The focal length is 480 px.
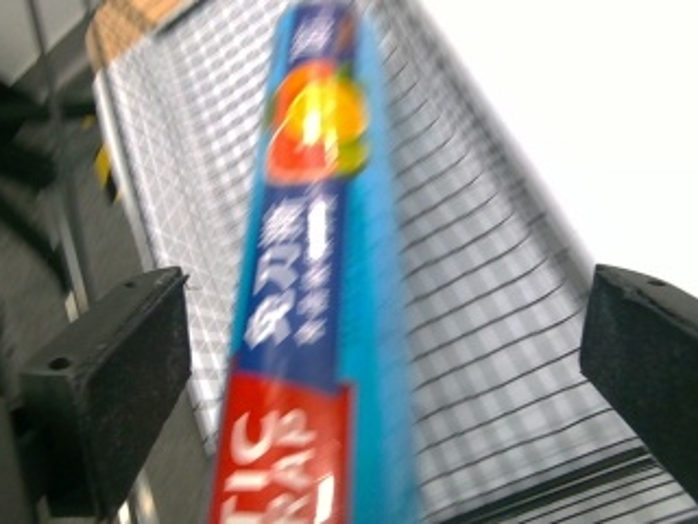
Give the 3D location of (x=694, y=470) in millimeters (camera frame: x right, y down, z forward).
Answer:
(52, 31, 73)

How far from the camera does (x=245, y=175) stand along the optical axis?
11.29 inches

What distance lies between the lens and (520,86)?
240 millimetres

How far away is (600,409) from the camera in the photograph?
196 mm

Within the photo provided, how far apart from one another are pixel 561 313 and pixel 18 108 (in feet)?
4.397

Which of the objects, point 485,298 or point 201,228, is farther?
point 201,228

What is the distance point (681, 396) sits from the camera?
0.074 metres

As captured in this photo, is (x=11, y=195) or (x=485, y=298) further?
(x=11, y=195)

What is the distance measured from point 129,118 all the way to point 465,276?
0.746 feet

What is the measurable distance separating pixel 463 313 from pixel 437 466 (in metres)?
0.070

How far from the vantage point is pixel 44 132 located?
1.249m

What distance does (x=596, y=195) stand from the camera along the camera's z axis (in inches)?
8.53

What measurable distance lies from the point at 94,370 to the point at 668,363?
0.282 feet

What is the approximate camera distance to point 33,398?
0.060m

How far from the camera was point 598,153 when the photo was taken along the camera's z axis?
8.67 inches

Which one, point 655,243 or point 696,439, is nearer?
point 696,439

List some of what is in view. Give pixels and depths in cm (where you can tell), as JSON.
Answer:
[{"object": "basket", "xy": [504, 284], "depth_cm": 21.9}, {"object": "blue box", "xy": [308, 252]}]

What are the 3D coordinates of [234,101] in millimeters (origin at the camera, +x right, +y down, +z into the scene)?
(-74, -104, 304)
